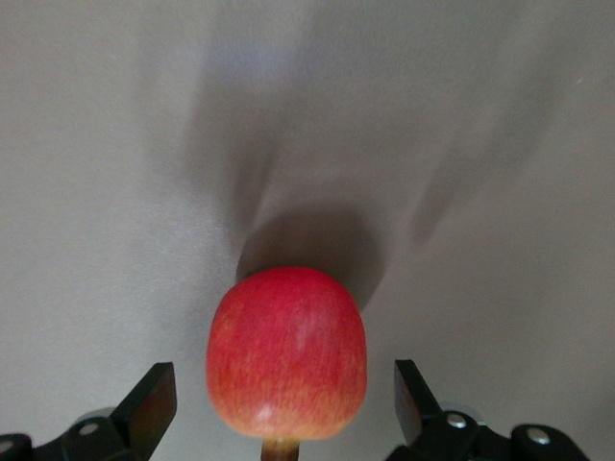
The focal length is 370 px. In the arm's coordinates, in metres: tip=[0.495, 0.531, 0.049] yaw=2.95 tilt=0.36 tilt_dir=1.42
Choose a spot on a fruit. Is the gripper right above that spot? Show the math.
Fruit: pixel (286, 352)
Going straight down, the gripper lands at: (285, 367)
Gap right in the image ≈ 0.002 m
Gap up in the image ≈ 0.023 m
Image right, in the arm's axes = (cos(yaw), sin(yaw)) = (cos(2.95), sin(2.95)) = (-0.982, 0.190)
Image up, in the arm's axes = (-sin(yaw), cos(yaw)) = (-0.190, -0.982)
Move = gap right × image right + gap up × image up = 0.002 × (-0.982, 0.190) + 0.023 × (-0.190, -0.982) = (-0.006, -0.022) m
Target = tip + move = (0.495, 0.531) + (-0.006, -0.022) = (0.489, 0.509) m
Length of the move = √((-0.006)² + (-0.022)²) = 0.023 m
Lined up (within 0.02 m)? 0.023 ≥ 0.02, so no
